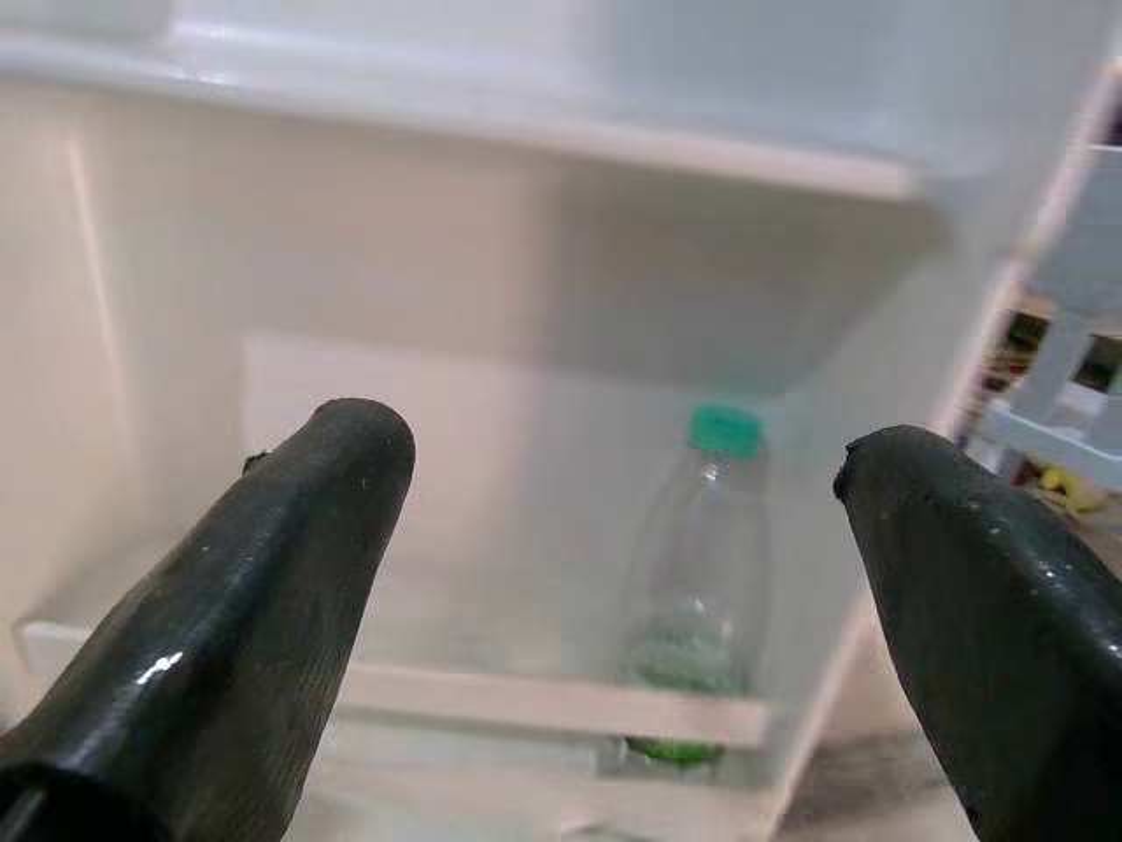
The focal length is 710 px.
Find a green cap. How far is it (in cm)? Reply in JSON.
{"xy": [726, 430], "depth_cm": 29.0}
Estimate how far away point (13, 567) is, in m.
0.28
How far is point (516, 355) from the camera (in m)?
0.29
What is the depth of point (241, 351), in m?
0.31
